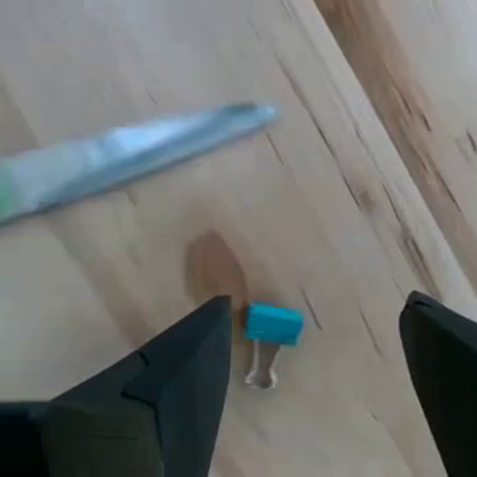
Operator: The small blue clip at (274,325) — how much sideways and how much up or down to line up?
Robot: left 13 mm, down 10 mm
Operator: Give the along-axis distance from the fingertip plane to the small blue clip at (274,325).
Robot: 11 mm
